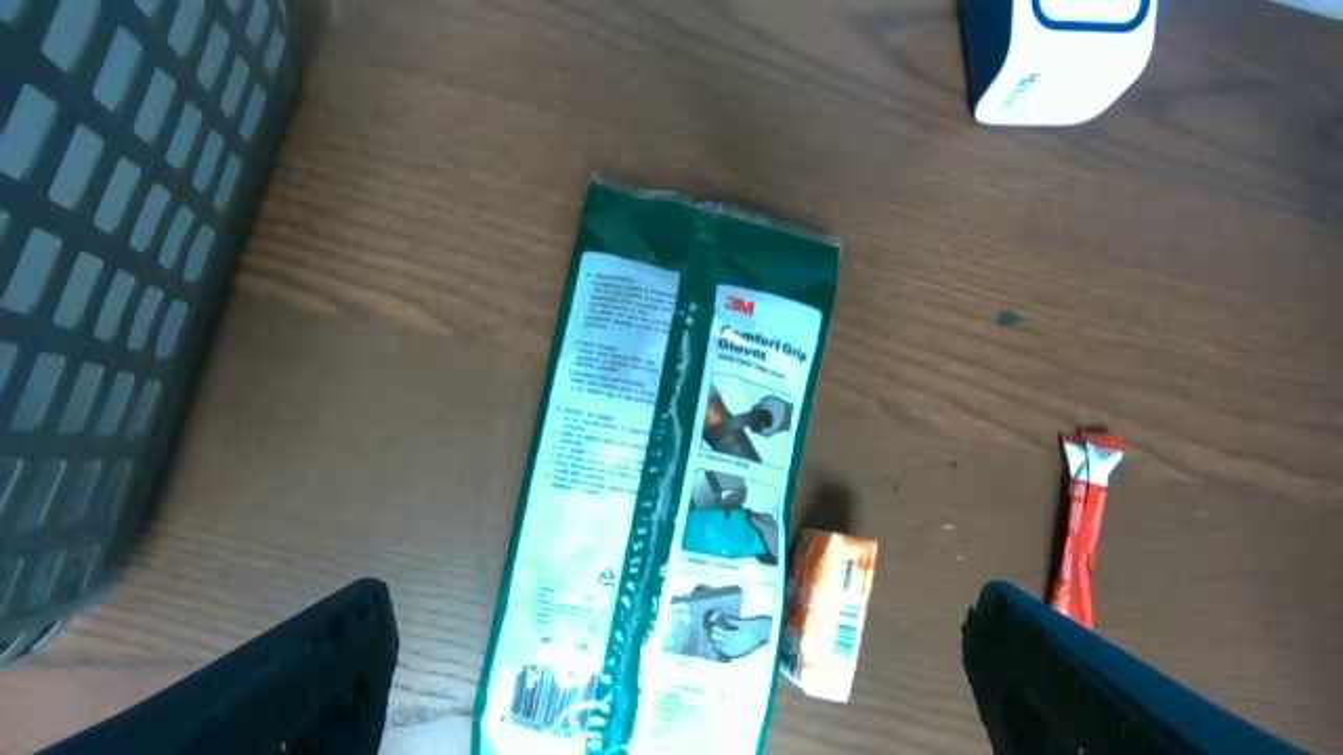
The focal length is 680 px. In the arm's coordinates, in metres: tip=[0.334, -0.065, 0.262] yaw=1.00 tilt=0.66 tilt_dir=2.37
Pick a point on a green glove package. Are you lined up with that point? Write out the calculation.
Green glove package: at (632, 657)
Where the gripper would land if lowered vertically: (598, 541)
Gap right in the image: about 0.017 m
Gap up in the image: about -0.052 m
Image right, in the arm's axes = (cos(yaw), sin(yaw)) = (cos(1.00), sin(1.00)) = (0.540, 0.841)
Image up, in the arm's axes = (-sin(yaw), cos(yaw)) = (-0.841, 0.540)
Move = gap right * image right + gap up * image up = 0.017 * (0.540, 0.841) + (-0.052) * (-0.841, 0.540) = (0.053, -0.014) m
Goal = tip + move = (0.334, -0.065) + (0.053, -0.014) = (0.387, -0.079) m
Length of the move = sqrt(0.053^2 + (-0.014)^2) = 0.055 m
Lined up (within 0.02 m)? 0.055 >= 0.02, so no
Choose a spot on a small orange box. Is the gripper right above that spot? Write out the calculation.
Small orange box: at (832, 573)
Where the gripper would land if lowered vertically: (598, 541)
Gap right in the image: about 0.109 m
Gap up in the image: about -0.014 m
Image right, in the arm's axes = (cos(yaw), sin(yaw)) = (cos(1.00), sin(1.00)) = (0.540, 0.841)
Image up, in the arm's axes = (-sin(yaw), cos(yaw)) = (-0.841, 0.540)
Move = gap right * image right + gap up * image up = 0.109 * (0.540, 0.841) + (-0.014) * (-0.841, 0.540) = (0.071, 0.084) m
Goal = tip + move = (0.334, -0.065) + (0.071, 0.084) = (0.405, 0.019) m
Length of the move = sqrt(0.071^2 + 0.084^2) = 0.110 m
Lined up (within 0.02 m)? 0.110 >= 0.02, so no
